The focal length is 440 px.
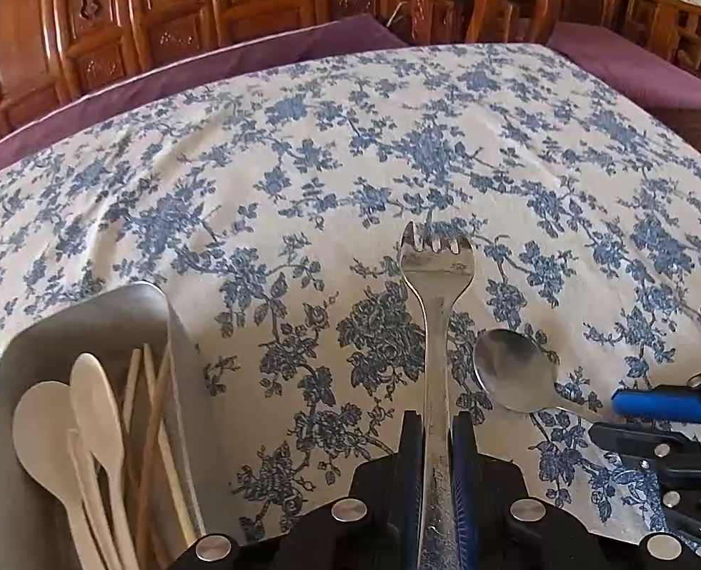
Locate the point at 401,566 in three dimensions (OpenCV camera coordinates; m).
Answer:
(0.007, 0.049, 0.066)

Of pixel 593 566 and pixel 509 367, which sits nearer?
pixel 593 566

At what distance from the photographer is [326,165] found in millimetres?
365

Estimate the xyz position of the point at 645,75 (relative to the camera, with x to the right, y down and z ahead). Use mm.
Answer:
(654, -513, 770)

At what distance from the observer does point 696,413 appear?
0.490 feet

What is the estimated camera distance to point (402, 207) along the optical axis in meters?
0.318

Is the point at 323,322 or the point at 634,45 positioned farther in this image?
the point at 634,45

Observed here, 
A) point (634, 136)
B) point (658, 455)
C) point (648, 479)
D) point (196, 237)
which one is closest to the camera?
point (658, 455)

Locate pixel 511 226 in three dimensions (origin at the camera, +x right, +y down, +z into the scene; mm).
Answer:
(115, -43, 299)

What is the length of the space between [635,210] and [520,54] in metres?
0.379

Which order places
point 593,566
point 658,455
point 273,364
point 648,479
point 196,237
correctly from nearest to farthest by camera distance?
point 593,566
point 658,455
point 648,479
point 273,364
point 196,237

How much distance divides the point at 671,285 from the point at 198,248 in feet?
1.123

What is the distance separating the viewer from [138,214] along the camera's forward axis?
0.349 m

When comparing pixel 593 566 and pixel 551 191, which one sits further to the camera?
pixel 551 191

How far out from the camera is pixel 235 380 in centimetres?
23.5

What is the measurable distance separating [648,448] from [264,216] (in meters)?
0.289

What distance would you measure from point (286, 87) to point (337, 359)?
0.373 m

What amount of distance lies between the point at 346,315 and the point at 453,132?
233 mm

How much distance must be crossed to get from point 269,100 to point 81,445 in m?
0.401

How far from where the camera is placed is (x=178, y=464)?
202 millimetres

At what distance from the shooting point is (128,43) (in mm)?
936

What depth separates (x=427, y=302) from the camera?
15.3cm

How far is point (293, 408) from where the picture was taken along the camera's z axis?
8.67 inches
